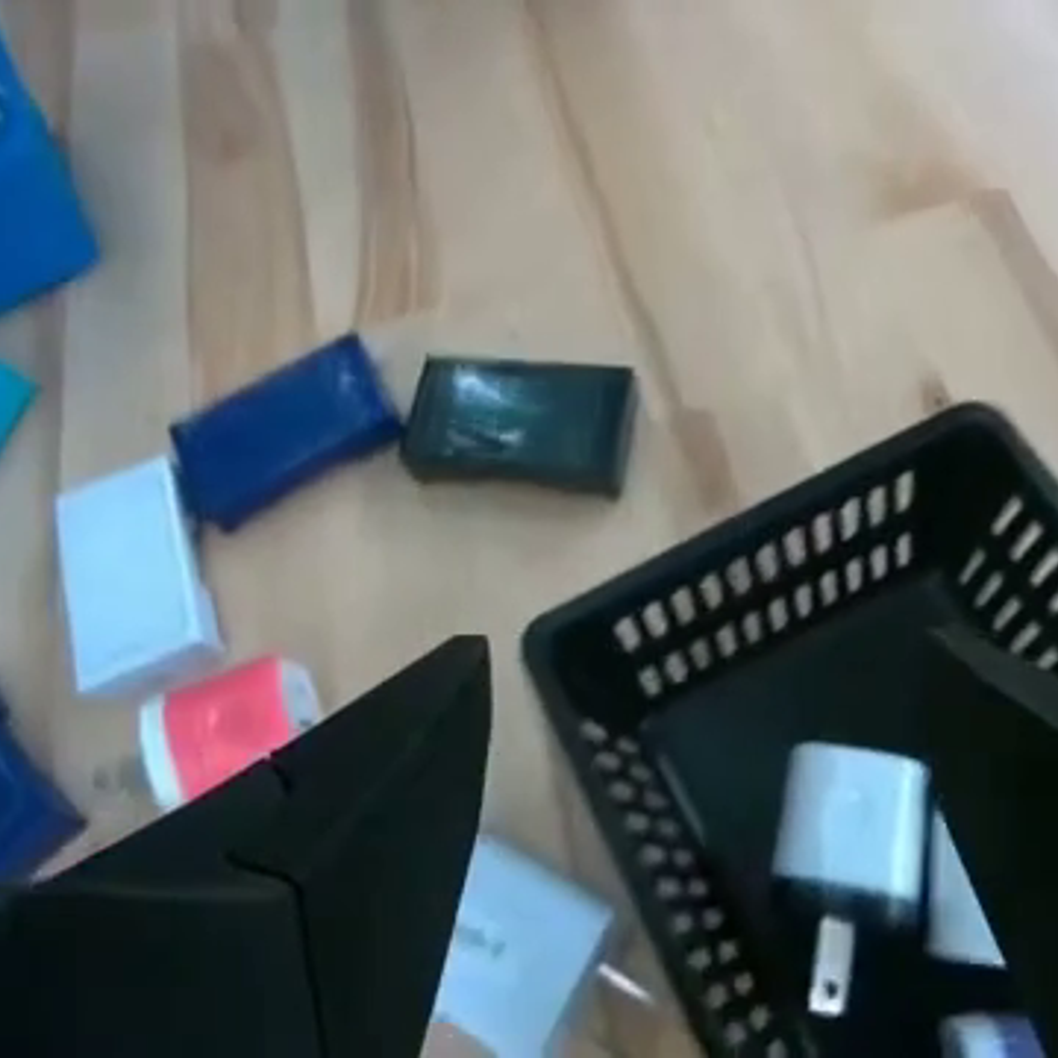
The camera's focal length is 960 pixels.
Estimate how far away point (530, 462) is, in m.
0.258
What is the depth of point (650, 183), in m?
0.314
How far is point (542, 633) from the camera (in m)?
0.193
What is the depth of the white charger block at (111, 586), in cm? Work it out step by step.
Physical size ≈ 3.6 cm
Opposite edges: (66, 600), (196, 562)
Size in the image = √((196 − 66)² + (600 − 562)²) = 135 px
Distance = focal length × physical size / size in the image = 960 × 3.6 / 135 = 25.6 cm
